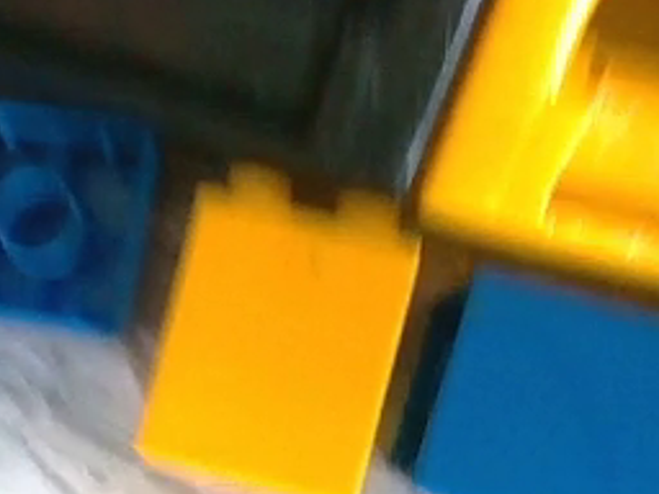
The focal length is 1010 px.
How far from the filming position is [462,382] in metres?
0.141

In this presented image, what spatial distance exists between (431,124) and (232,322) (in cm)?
3.7

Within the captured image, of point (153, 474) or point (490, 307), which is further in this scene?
point (153, 474)

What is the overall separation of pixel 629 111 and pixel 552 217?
0.054ft

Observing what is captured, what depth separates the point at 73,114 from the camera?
15.0 centimetres

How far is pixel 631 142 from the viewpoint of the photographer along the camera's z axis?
134 millimetres

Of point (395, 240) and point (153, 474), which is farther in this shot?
point (153, 474)

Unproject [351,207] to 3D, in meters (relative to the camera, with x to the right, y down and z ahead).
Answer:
(0.003, -0.005, 0.147)

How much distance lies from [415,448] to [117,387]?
5.5 centimetres

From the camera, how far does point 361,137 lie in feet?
0.451

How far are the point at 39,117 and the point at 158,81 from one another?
0.023m

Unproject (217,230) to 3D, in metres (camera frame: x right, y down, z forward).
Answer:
(-0.016, -0.002, 0.143)

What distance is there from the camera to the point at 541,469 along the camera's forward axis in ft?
0.461

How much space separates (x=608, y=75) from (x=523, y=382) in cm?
4.1

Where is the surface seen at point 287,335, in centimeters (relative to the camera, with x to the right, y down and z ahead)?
(-0.6, 1.2, 14.1)

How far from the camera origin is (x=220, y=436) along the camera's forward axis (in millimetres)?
138

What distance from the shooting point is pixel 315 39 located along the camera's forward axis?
13.4 centimetres

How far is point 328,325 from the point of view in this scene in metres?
0.141

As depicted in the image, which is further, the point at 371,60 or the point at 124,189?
the point at 124,189

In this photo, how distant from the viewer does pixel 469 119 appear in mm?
133
